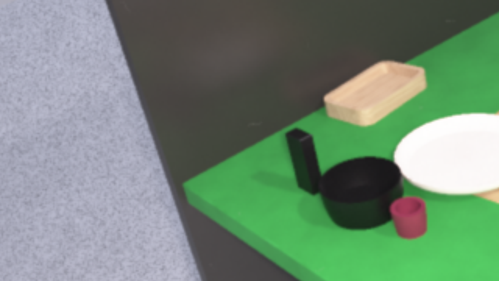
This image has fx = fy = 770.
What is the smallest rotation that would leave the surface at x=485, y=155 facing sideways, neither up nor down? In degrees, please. 90
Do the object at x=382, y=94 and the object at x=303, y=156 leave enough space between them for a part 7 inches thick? No
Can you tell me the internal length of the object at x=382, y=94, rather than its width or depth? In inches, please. 4
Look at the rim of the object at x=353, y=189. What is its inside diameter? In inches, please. 3
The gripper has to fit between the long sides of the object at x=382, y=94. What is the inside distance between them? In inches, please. 3
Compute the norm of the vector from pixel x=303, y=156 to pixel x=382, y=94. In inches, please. 9
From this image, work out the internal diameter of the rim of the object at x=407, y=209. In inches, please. 1
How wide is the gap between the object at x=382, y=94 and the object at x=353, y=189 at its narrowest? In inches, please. 5
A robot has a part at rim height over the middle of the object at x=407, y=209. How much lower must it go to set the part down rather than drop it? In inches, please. 1
